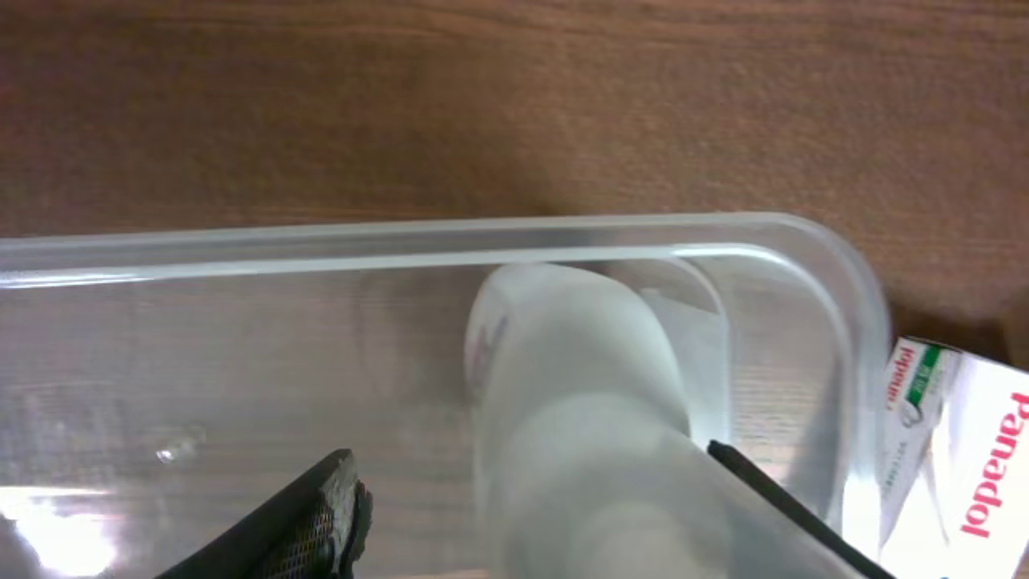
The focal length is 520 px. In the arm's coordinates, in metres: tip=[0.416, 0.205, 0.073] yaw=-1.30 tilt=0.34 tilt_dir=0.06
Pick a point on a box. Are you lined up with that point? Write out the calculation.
Box: pixel (955, 460)
Where the gripper would land: (494, 376)
Offset right in the image ≈ 0.143 m
Offset up in the image ≈ -0.024 m
Image right, in the arm's axes = (cos(yaw), sin(yaw)) = (cos(-1.30), sin(-1.30)) = (0.267, -0.964)
Image up, in the arm's axes = (-sin(yaw), cos(yaw)) = (0.964, 0.267)
Move = offset right · image right + offset up · image up = 0.143 · (0.267, -0.964) + (-0.024) · (0.964, 0.267) = (0.015, -0.144) m
New position = tip + move = (0.416, 0.205) + (0.015, -0.144) = (0.431, 0.061) m
Distance to move = √(0.015² + (-0.144)²) = 0.145 m
Lined up (within 0.02 m)? 0.145 ≥ 0.02, so no
